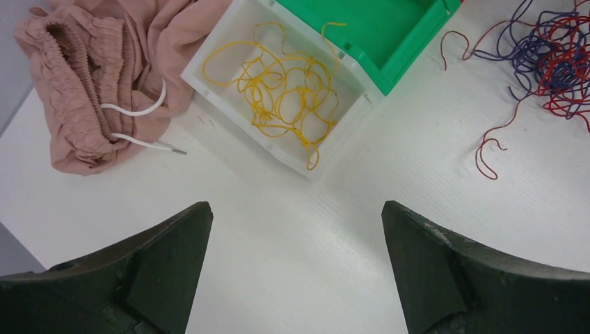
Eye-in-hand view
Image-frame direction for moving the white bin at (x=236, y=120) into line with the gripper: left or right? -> Right.
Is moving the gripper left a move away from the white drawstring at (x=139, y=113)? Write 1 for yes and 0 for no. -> 0
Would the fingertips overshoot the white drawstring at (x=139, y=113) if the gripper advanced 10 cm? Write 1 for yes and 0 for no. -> 0
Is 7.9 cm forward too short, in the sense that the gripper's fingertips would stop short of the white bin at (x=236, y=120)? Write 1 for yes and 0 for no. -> 1
